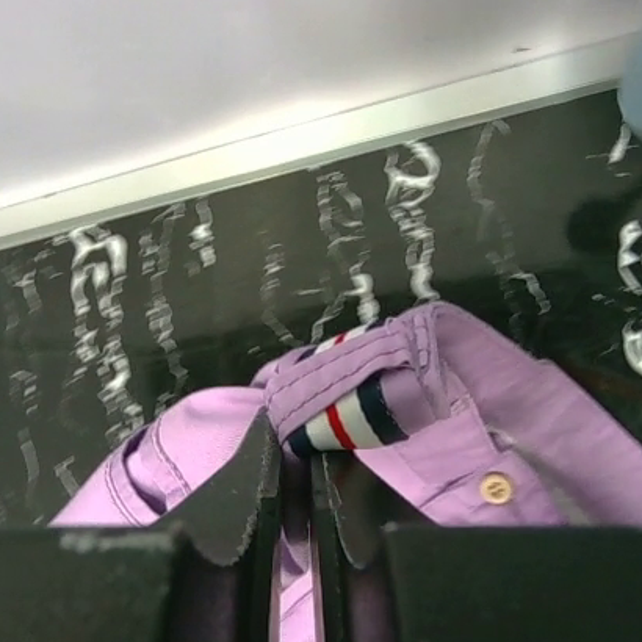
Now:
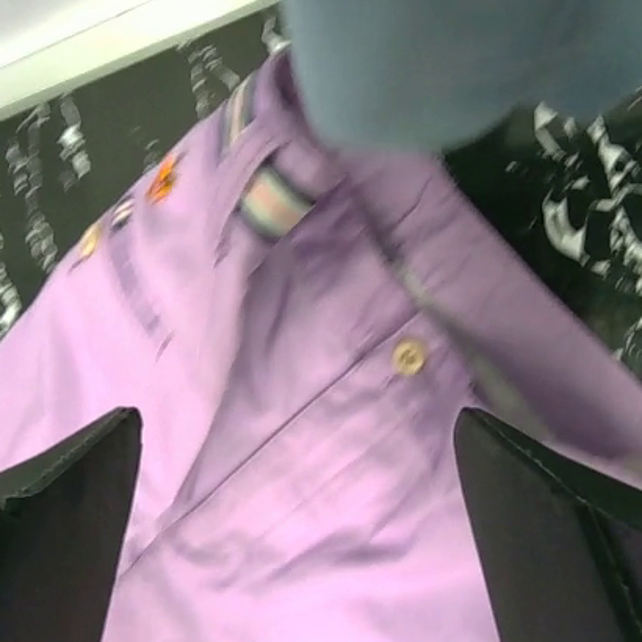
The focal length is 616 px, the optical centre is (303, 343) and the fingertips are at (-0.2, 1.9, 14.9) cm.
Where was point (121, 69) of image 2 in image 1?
[256, 181]
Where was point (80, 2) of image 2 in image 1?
[230, 125]
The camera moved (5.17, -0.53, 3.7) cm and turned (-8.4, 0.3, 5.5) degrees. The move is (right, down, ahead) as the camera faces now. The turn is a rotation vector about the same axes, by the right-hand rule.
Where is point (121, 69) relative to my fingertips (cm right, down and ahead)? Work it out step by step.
Match in image 1: (256, 181)
Lens distortion: small
Corrected for the turn = (256, 181) rotated by (8.4, -0.3, -5.5) degrees = (230, 86)
Parallax in x = 230 - 121 = 109 px
Pixels from centre = 230 - 303 = -73 px
Depth = (focal length · move right - pixels from centre · move ahead) / parallax = (616 · 5.17 - (-73) · 3.7) / 109 = (3184.72 - (-270.1)) / 109 = 3454.82 / 109 = 31.7 cm
Right of the camera ≈ -9.5 cm
Down from the camera ≈ -14.2 cm
Offset = (right, down, depth) - fingertips = (-9.5, -14.2, 31.7) - (-0.2, 1.9, 14.9) = (-9.3, -16.1, 16.8) cm
Would the fingertips close on that exact spot? no
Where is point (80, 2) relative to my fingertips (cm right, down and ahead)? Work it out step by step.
Match in image 1: (230, 125)
Lens distortion: small
Corrected for the turn = (230, 125) rotated by (8.4, -0.3, -5.5) degrees = (195, 26)
Parallax in x = 195 - 80 = 115 px
Pixels from centre = 195 - 303 = -108 px
Depth = (focal length · move right - pixels from centre · move ahead) / parallax = (616 · 5.17 - (-108) · 3.7) / 115 = (3184.72 - (-399.6)) / 115 = 3584.32 / 115 = 31.2 cm
Right of the camera ≈ -11.4 cm
Down from the camera ≈ -17.6 cm
Offset = (right, down, depth) - fingertips = (-11.4, -17.6, 31.2) - (-0.2, 1.9, 14.9) = (-11.2, -19.5, 16.3) cm
Would the fingertips close on that exact spot? no
